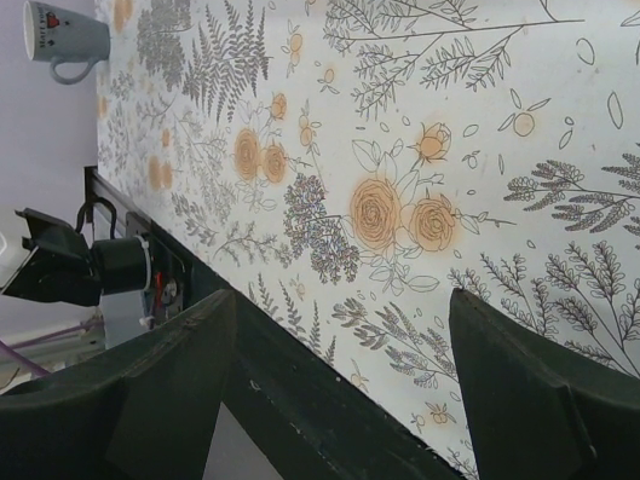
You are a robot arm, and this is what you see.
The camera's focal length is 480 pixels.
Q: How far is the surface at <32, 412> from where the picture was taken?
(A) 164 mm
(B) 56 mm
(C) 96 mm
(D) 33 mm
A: B
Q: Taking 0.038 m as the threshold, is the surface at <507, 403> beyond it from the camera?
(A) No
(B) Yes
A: B
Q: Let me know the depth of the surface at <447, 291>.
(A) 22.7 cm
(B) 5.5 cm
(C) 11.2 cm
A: A
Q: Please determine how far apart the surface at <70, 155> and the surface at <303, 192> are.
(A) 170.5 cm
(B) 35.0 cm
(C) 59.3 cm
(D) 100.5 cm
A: C
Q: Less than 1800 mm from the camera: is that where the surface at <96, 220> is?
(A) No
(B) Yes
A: B
